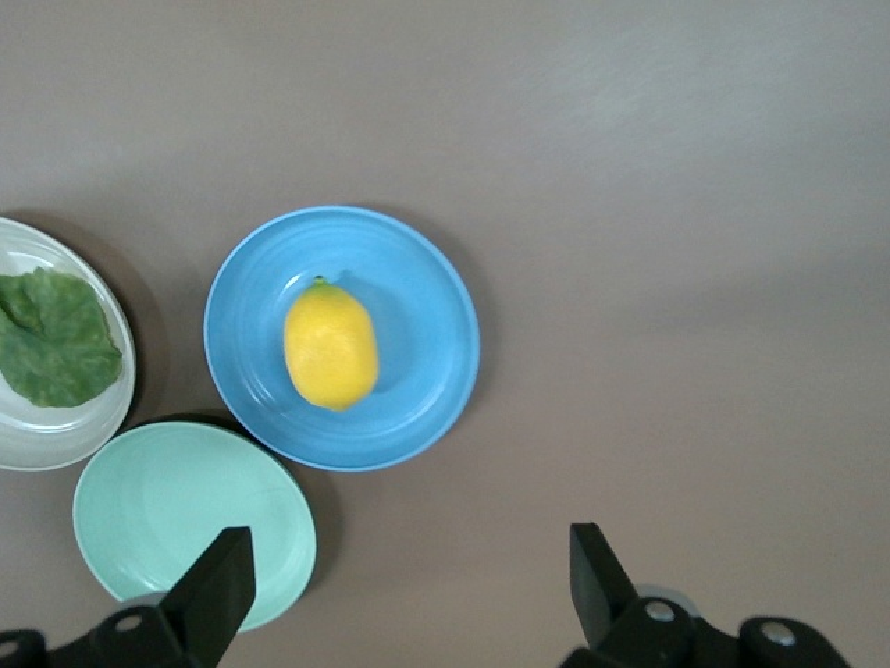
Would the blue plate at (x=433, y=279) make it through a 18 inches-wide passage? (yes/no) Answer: yes
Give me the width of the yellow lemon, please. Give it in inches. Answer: 2.4 inches
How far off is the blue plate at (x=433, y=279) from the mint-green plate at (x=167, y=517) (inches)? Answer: 11.7 inches
